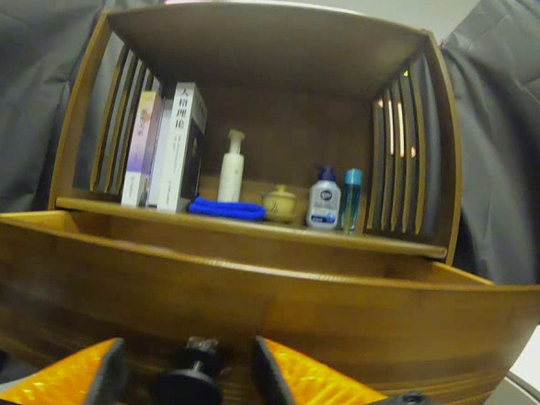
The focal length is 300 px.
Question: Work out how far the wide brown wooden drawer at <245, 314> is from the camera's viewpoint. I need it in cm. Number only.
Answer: 13.5

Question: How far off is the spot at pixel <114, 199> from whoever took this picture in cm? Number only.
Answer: 51.1

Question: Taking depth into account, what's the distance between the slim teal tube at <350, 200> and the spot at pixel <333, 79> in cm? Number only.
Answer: 30.9

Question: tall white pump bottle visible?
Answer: yes

